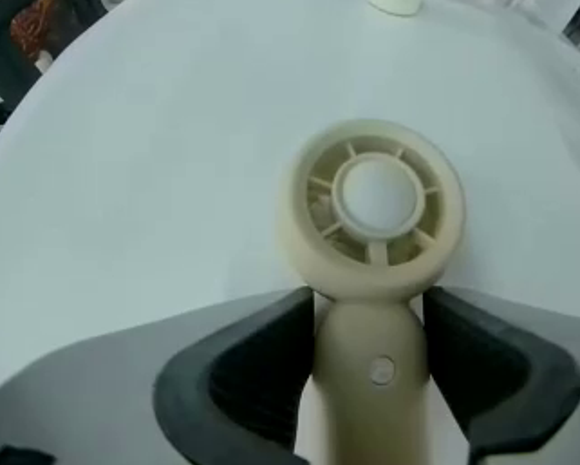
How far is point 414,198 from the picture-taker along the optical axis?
0.095 meters

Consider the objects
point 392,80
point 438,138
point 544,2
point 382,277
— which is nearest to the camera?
point 382,277

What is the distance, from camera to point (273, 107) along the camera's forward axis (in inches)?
6.72

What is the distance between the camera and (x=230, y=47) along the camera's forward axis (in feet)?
0.635

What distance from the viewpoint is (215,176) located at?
150 mm

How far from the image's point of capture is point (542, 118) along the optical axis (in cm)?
18.2

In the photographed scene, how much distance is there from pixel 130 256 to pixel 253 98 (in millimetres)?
120

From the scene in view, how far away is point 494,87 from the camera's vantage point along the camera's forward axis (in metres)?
0.194

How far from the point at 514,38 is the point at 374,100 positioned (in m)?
0.341

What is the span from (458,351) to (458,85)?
0.225m

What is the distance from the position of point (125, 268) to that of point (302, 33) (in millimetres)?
227

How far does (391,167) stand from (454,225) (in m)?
0.034

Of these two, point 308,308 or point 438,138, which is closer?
point 308,308

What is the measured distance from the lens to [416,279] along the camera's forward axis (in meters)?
0.095

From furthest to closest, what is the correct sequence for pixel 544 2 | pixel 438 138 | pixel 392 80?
pixel 544 2
pixel 392 80
pixel 438 138

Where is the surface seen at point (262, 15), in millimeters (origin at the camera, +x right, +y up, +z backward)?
(-38, 205, -215)

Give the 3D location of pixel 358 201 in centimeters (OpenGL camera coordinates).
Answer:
(2.5, 1.1, -9.9)

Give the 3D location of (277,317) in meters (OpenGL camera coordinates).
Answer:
(-0.005, -0.029, -0.098)

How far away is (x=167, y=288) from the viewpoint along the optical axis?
12.9cm

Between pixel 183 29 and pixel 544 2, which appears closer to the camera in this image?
pixel 183 29

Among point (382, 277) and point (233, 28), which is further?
point (233, 28)

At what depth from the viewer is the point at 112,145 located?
0.156 m

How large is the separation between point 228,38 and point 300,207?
0.189m
